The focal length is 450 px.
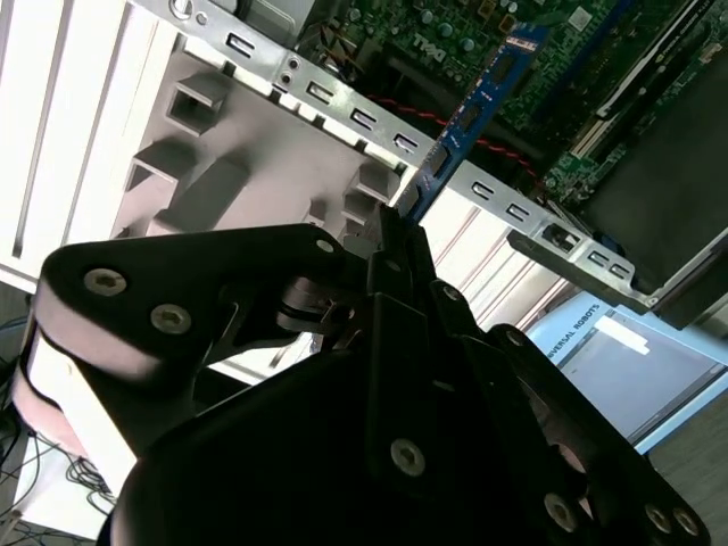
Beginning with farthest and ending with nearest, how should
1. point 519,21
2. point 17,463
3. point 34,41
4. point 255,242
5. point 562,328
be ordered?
point 17,463 → point 562,328 → point 34,41 → point 519,21 → point 255,242

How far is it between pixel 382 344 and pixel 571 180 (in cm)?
34.7

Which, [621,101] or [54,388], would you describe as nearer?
[54,388]

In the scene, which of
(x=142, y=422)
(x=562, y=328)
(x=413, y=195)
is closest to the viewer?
(x=142, y=422)

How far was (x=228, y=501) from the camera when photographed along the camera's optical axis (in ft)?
0.182

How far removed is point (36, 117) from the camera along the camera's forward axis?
369mm

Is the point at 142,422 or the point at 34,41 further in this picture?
the point at 34,41

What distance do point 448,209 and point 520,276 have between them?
0.103 meters

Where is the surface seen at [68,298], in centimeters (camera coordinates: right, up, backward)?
(-4.6, -0.5, -7.0)

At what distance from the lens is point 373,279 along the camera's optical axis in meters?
0.110

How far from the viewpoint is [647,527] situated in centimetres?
7.9

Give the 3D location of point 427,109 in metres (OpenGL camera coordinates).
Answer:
(0.030, 0.075, -0.210)

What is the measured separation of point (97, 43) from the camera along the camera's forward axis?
339 mm

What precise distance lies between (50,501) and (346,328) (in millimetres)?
2337

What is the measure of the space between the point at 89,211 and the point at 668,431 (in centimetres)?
66.6

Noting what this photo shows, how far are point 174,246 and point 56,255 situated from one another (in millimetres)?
21

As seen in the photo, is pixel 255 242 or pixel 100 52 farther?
pixel 100 52

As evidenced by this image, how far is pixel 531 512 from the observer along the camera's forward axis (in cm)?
6.5

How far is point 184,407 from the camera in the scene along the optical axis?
0.243ft

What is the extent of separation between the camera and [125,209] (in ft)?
1.330

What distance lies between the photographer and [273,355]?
19.63 inches

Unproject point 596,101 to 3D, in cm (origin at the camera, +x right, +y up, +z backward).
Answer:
(14.7, 10.6, -28.1)

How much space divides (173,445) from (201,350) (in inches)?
0.71
